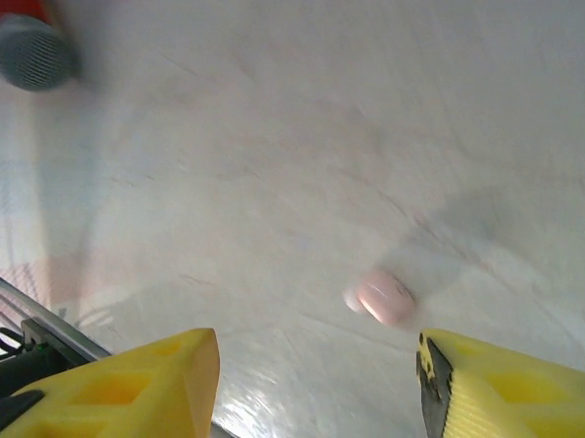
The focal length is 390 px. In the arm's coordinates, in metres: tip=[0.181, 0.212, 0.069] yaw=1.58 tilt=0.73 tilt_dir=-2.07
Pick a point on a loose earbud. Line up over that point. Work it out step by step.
Loose earbud: pixel (384, 297)
Spot straight below the gripper: (422, 279)
Error right in the picture ≈ -0.012 m
Error up in the picture ≈ -0.007 m
Picture right, in the arm's axes = (cos(yaw), sin(yaw)) = (cos(1.58), sin(1.58)) = (-0.009, 1.000)
Picture up, in the arm's axes = (-sin(yaw), cos(yaw)) = (-1.000, -0.009)
Move = error right × picture right + error up × picture up = -0.012 × (-0.009, 1.000) + (-0.007) × (-1.000, -0.009) = (0.007, -0.012) m
Goal = tip + move = (0.181, 0.212) + (0.007, -0.012) = (0.188, 0.200) m
Distance to move = √(0.007² + (-0.012)²) = 0.014 m
Lined up already (within 0.02 m)? 0.014 < 0.02, so yes
